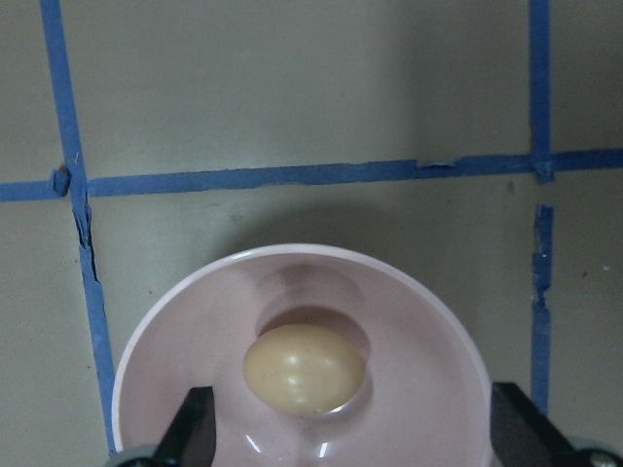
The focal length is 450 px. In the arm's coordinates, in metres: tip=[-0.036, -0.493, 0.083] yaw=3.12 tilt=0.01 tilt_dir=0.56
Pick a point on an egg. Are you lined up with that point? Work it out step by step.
Egg: pixel (303, 370)
Where the gripper would land: (342, 346)
Gap right in the picture ≈ -0.018 m
Gap up in the picture ≈ -0.008 m
Picture right, in the arm's axes = (cos(yaw), sin(yaw)) = (cos(3.12), sin(3.12)) = (-1.000, 0.022)
Picture up, in the arm's axes = (-sin(yaw), cos(yaw)) = (-0.022, -1.000)
Move = gap right · picture right + gap up · picture up = -0.018 · (-1.000, 0.022) + (-0.008) · (-0.022, -1.000) = (0.018, 0.008) m
Target = tip + move = (-0.036, -0.493) + (0.018, 0.008) = (-0.018, -0.485) m
Distance to move = √(0.018² + 0.008²) = 0.01970 m
Lined up (within 0.02 m)? 0.01970 < 0.02, so yes
